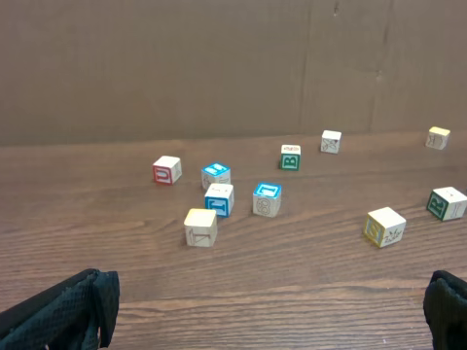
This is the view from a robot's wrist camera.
**Question:** Measure how far the tree-printed cube at x=447, y=204 is from the gripper's fingertips.
**Answer:** Around 372 millimeters.

